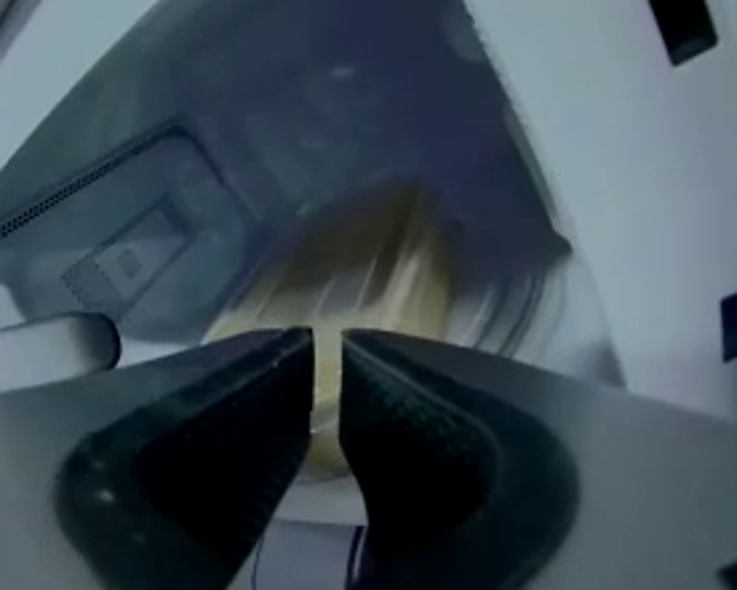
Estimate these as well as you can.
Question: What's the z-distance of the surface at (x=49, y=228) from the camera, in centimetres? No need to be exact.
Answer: Depth: 23 centimetres.

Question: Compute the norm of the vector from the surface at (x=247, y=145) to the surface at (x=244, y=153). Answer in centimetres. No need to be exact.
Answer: Roughly 1 centimetre.

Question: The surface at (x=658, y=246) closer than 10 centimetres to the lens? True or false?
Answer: True.

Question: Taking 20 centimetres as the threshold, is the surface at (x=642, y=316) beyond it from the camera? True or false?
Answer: False.

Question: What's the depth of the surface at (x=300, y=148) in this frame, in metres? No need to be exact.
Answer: 0.36 metres or so.

